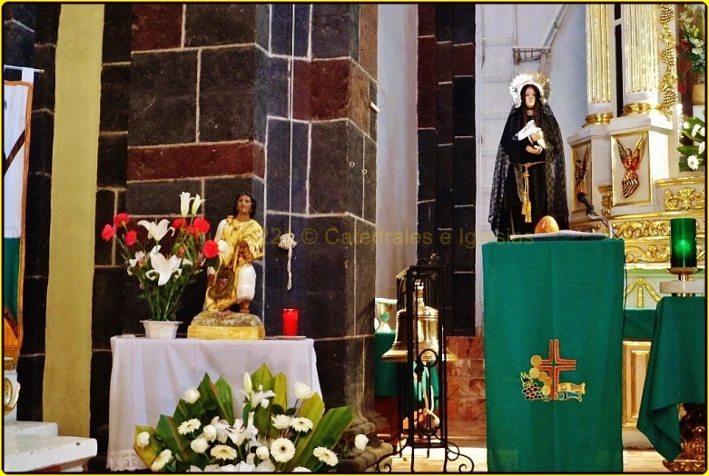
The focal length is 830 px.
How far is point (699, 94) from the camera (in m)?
6.523
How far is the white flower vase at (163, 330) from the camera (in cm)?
382.8
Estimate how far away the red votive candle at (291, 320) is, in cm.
409.4
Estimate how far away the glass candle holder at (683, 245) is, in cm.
396.3
